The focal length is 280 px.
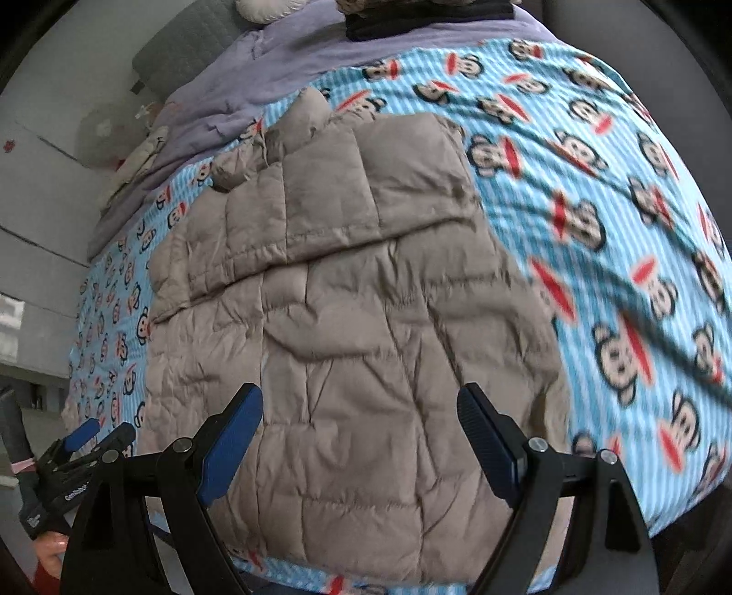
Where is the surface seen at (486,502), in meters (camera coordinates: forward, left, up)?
(0.157, -0.094, -0.139)

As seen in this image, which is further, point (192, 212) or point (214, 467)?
point (192, 212)

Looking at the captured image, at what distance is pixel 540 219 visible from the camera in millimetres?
227

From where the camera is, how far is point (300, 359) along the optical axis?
255 millimetres

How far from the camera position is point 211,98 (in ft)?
2.14

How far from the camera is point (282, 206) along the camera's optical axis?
11.40 inches

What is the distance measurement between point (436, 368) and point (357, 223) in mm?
146

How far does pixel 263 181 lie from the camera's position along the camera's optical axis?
1.036ft

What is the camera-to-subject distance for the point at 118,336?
19.96 inches

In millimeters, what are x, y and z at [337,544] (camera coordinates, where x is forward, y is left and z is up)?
(170, 17, -186)

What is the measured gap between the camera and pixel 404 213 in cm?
24.8

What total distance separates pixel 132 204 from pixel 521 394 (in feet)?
3.61

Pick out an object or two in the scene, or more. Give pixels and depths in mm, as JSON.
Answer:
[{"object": "jacket", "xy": [357, 298], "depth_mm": 254}]

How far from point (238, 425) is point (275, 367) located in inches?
7.21

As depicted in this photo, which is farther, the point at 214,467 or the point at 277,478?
the point at 277,478

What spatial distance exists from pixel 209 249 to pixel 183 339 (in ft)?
0.44

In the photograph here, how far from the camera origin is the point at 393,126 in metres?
0.27
